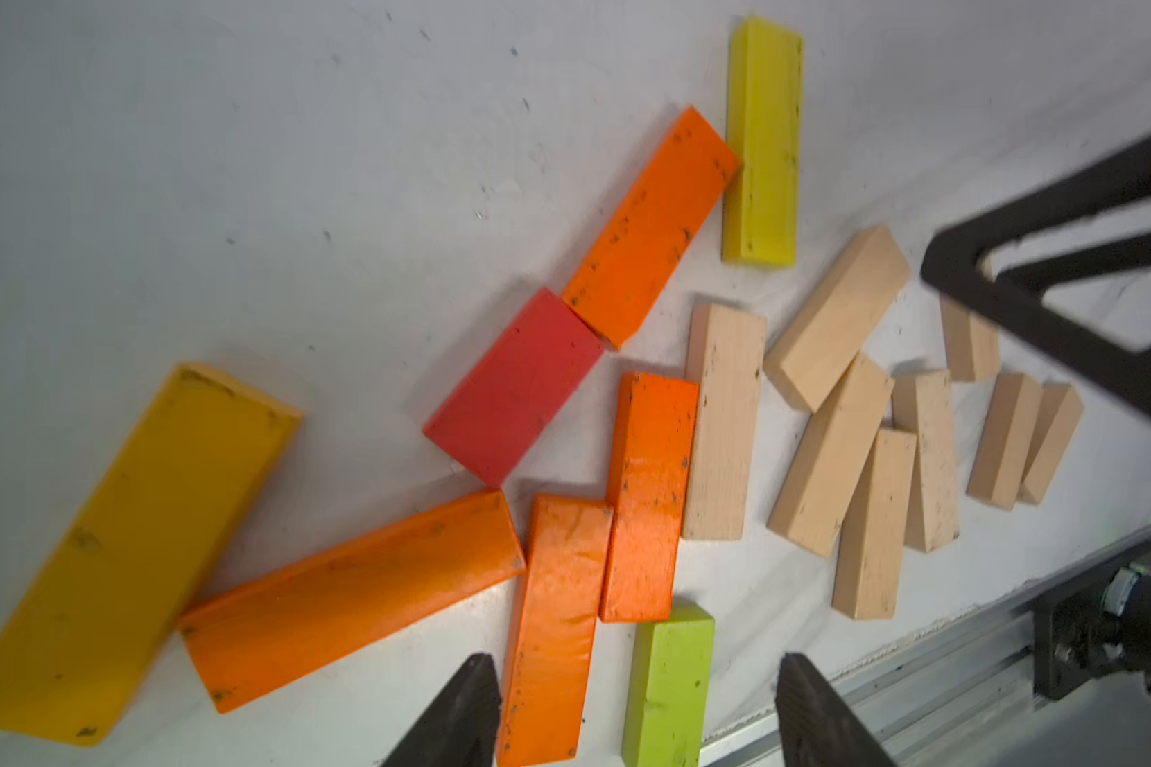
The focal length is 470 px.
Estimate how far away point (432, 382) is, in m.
0.16
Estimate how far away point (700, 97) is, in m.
0.19
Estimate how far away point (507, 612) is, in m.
0.17
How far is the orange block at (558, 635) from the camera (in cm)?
17.1
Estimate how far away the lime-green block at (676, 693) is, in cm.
19.6
